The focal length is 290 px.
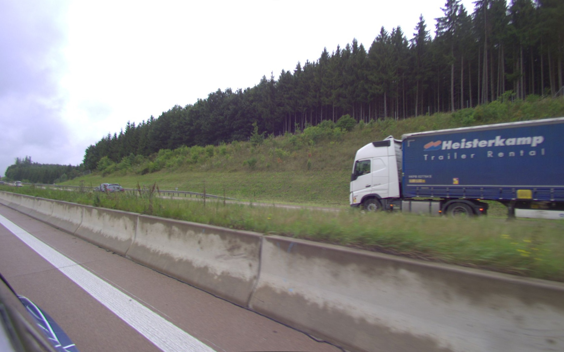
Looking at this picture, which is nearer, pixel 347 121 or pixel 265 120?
pixel 347 121

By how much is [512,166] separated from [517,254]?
11491 millimetres

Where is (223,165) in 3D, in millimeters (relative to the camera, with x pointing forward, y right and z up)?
(54975, -10075, 1839)

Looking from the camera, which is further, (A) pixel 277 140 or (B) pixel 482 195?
(A) pixel 277 140

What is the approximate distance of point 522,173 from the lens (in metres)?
10.8

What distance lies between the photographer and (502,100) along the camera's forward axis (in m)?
30.1

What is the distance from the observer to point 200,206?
701 cm

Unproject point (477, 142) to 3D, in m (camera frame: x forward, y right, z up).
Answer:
(11.78, 8.02, 1.27)

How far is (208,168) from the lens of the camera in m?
57.3

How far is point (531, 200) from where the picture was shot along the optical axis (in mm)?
10564

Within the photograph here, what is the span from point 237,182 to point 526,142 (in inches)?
1422

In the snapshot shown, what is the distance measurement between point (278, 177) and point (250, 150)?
17.9m

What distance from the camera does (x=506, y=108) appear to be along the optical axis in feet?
101

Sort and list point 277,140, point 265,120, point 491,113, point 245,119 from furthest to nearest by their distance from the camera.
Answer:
point 245,119, point 265,120, point 277,140, point 491,113

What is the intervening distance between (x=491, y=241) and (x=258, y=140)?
59724 mm

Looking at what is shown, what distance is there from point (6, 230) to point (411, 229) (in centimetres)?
1172

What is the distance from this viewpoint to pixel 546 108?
107ft

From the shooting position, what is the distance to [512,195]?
11.0 m

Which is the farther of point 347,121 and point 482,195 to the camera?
point 347,121

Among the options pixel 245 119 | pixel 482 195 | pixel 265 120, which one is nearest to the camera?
pixel 482 195

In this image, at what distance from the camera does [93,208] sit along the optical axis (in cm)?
764

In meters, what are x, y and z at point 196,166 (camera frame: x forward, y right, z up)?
(57.82, -16.06, 1.60)

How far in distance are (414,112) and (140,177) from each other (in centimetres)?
7070
